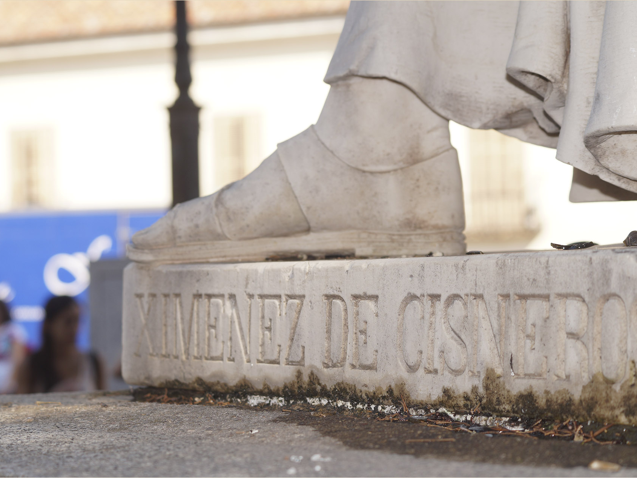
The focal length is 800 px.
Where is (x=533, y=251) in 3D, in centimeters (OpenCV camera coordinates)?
(60, 3, 225)

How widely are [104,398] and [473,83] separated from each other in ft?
5.50

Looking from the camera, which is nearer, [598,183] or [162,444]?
[162,444]

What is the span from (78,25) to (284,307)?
13.1 meters

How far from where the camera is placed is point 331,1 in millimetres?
12908

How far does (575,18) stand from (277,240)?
1.15 metres

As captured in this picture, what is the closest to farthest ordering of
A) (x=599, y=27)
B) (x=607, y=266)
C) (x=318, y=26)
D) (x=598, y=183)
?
(x=607, y=266)
(x=599, y=27)
(x=598, y=183)
(x=318, y=26)

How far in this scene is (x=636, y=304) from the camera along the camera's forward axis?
1773 millimetres

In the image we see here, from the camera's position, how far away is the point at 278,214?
2657mm

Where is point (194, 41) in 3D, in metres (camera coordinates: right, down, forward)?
(-2.10, -3.33, 13.53)

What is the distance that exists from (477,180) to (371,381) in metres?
11.3

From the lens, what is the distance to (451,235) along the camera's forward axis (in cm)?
276

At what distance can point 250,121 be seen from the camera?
1364 cm

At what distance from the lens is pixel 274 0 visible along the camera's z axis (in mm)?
13316

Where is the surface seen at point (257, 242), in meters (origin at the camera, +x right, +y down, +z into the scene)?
(-0.21, 0.01, 2.68)

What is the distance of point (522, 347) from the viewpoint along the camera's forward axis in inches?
76.4

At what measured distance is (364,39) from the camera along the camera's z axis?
2.49 metres

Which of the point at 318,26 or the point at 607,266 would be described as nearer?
the point at 607,266

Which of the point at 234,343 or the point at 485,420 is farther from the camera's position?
the point at 234,343

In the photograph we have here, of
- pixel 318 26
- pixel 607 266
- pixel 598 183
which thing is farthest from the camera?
pixel 318 26

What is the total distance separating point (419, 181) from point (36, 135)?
43.3 feet

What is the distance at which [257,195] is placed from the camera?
8.67 ft
